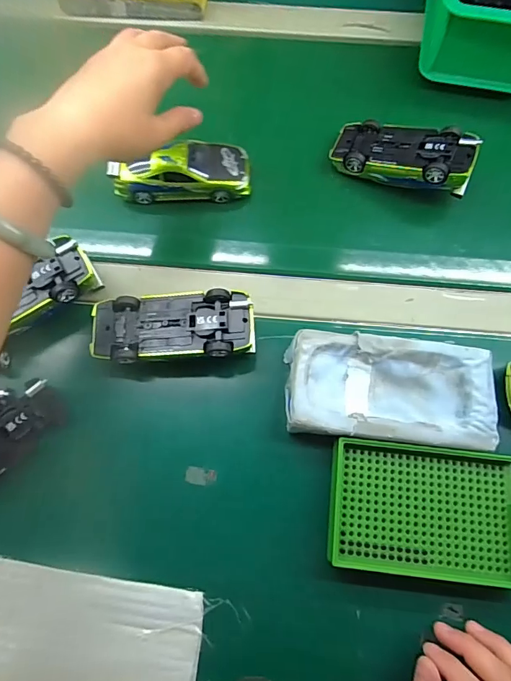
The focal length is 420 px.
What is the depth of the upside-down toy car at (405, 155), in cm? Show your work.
Edge pixels: (335, 141), (475, 166)
Real size ~ 13.9 cm
Apparent size = sqrt((475 - 335)**2 + (166 - 141)**2) = 142 px
Distance = focal length * real size / apparent size = 420 * 13.9 / 142 = 41.1 cm
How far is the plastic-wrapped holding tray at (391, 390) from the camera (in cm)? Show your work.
Edge pixels: (287, 378), (496, 399)
Real size ~ 17.2 cm
Apparent size = sqrt((496 - 287)**2 + (399 - 378)**2) = 210 px
Distance = focal length * real size / apparent size = 420 * 17.2 / 210 = 34.4 cm
